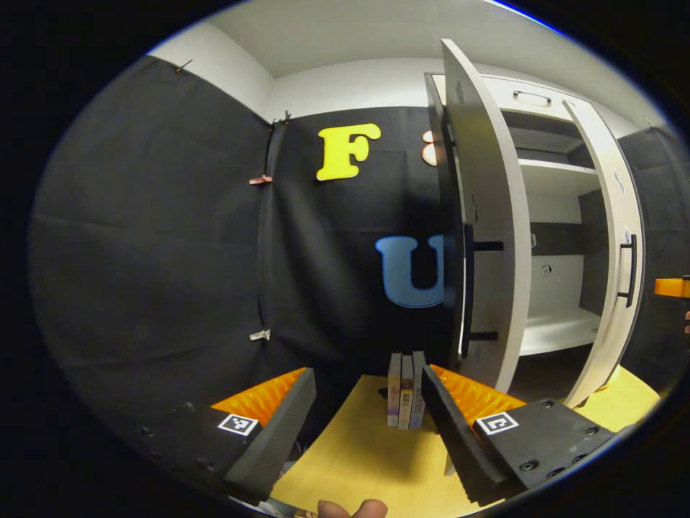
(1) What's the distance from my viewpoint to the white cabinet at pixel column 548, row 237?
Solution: 51.8 centimeters
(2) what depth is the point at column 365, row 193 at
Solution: 90.0 centimeters
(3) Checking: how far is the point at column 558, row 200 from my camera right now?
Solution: 49.1 centimeters
